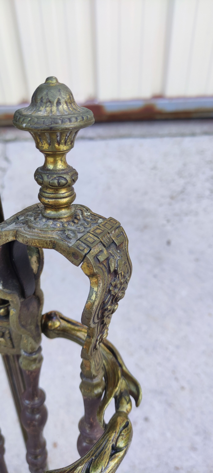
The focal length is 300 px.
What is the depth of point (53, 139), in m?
0.18
